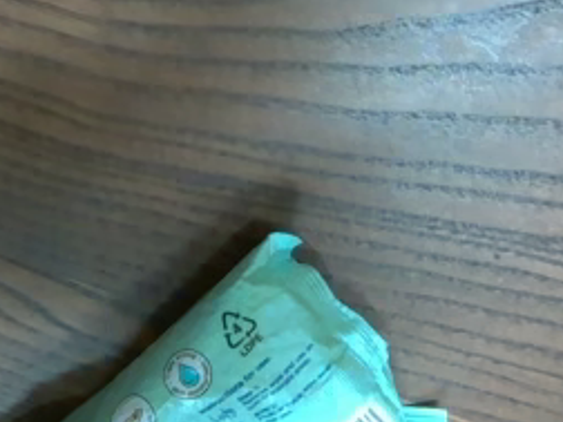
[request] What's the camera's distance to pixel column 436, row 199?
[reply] 20.9 cm
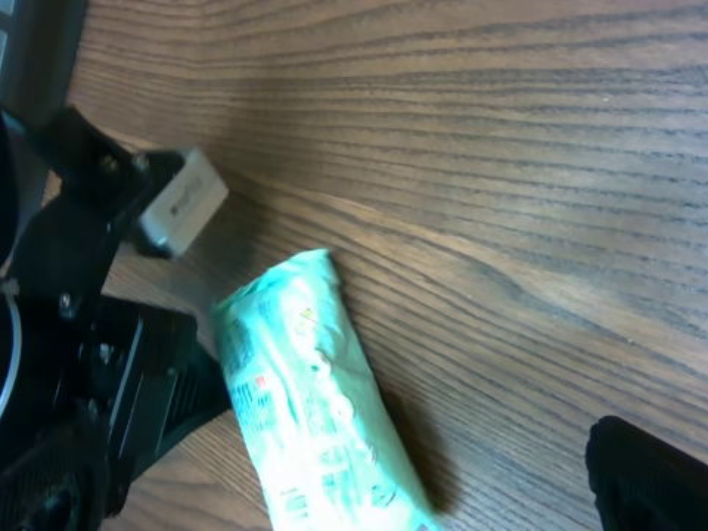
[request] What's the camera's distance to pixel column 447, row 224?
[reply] 19.6 cm
